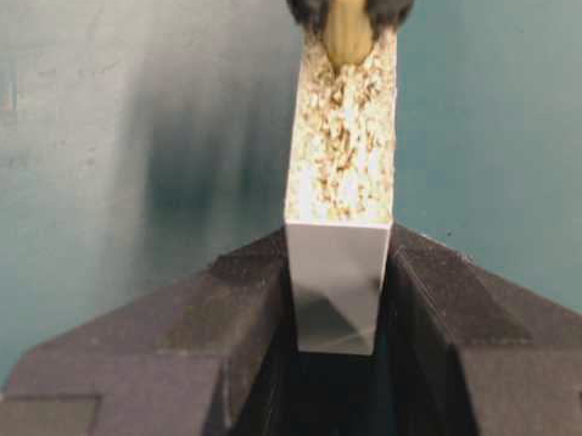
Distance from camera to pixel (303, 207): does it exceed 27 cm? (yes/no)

no

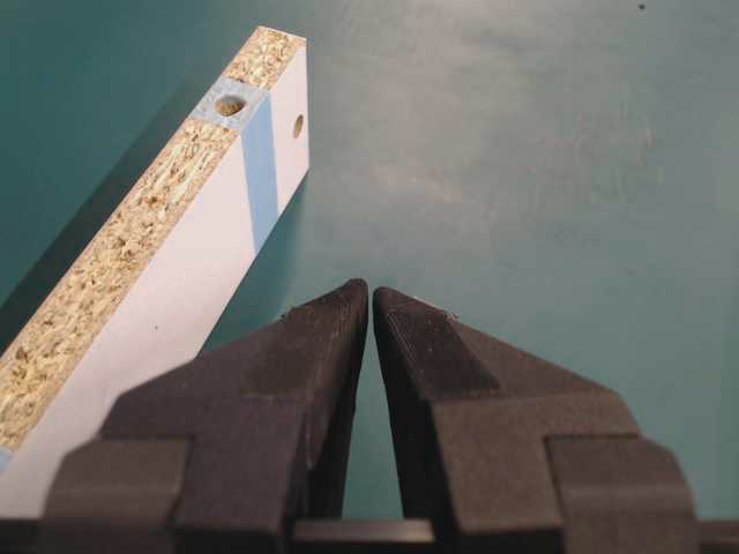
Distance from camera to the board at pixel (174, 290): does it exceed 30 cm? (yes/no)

no

